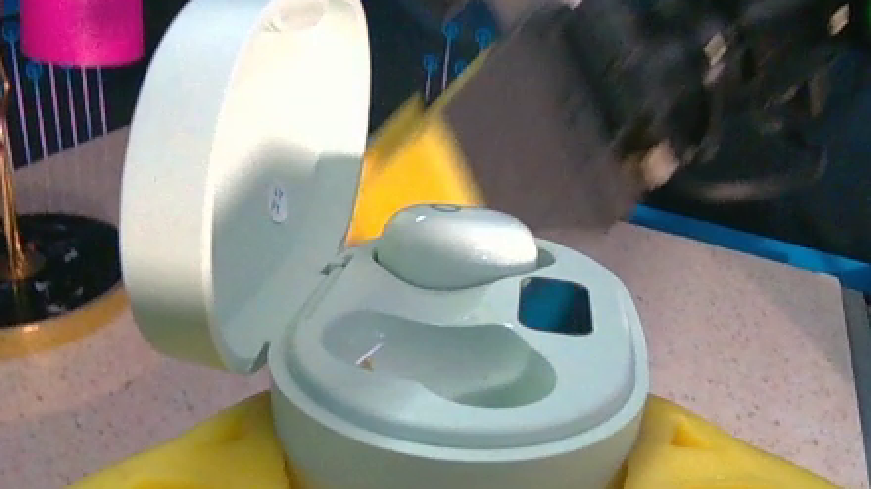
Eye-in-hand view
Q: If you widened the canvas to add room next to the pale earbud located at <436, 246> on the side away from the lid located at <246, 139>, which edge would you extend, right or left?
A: right
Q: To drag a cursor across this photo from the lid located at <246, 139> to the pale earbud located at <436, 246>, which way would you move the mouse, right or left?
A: right
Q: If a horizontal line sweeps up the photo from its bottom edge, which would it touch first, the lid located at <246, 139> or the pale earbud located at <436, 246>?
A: the pale earbud
